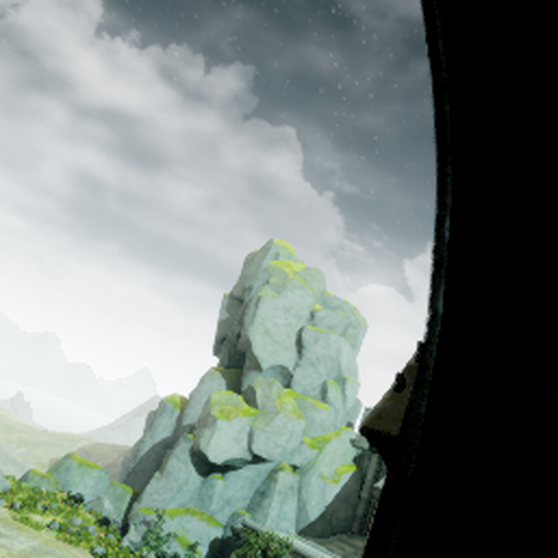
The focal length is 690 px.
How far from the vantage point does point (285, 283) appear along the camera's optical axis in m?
46.0

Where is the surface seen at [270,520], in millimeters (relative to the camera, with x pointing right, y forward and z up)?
(-579, 37427, -12741)

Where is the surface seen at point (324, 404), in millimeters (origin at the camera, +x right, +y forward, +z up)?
(2602, 42122, -7477)

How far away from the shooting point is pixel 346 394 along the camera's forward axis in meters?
42.6

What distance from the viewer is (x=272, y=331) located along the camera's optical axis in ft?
144

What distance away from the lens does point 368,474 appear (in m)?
40.4

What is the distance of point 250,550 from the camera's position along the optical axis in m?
34.5

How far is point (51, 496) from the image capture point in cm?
3566

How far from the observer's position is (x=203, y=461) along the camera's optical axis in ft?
127

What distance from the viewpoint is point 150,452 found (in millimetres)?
44638

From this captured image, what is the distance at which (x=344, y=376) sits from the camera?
43.9m

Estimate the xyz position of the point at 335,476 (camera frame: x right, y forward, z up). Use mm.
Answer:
(3033, 39519, -10989)
